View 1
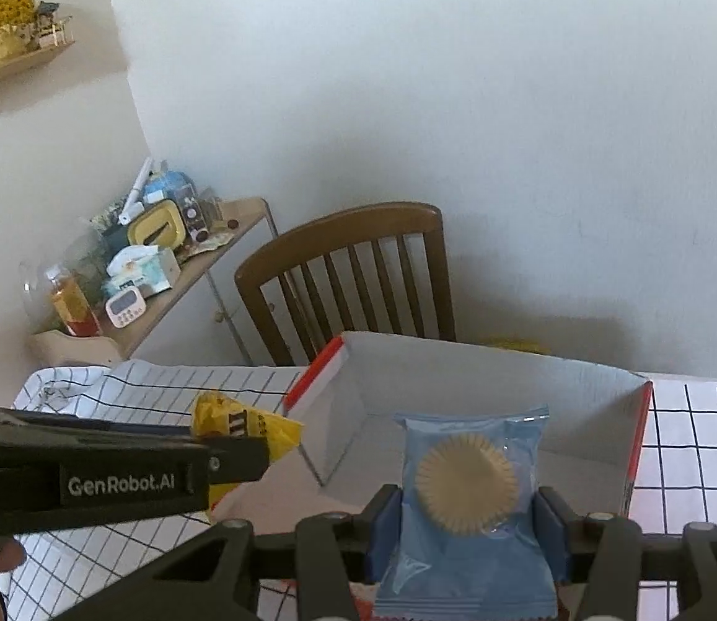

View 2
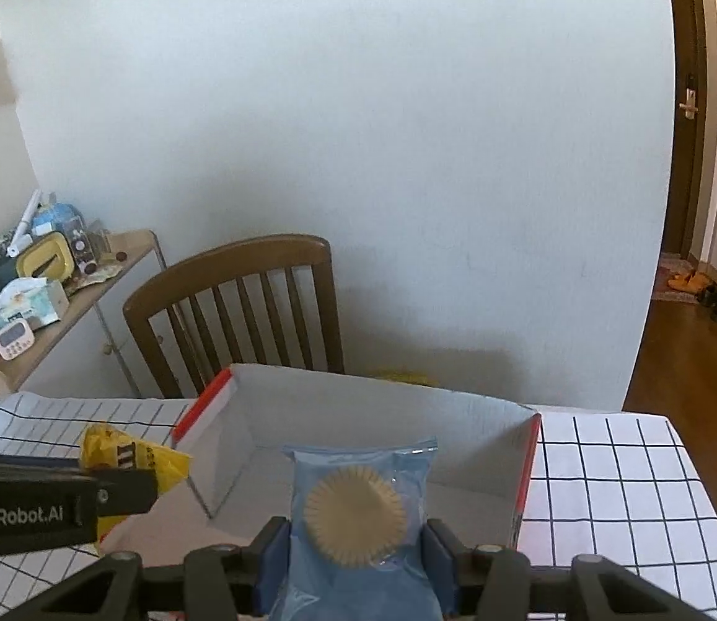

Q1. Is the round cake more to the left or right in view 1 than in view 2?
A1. right

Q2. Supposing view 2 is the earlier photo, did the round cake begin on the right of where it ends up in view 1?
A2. no

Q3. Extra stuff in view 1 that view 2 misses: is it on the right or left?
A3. left

